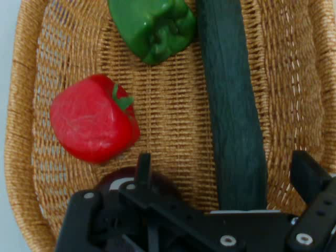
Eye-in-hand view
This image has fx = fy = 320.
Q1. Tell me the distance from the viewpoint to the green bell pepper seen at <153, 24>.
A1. 26.9 centimetres.

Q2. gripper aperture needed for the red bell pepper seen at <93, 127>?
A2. 7.7 centimetres.

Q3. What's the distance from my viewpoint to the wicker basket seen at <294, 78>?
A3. 25.8 centimetres.

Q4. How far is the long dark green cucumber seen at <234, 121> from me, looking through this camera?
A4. 22.2 centimetres.

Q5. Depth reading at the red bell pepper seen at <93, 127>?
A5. 25.7 centimetres.

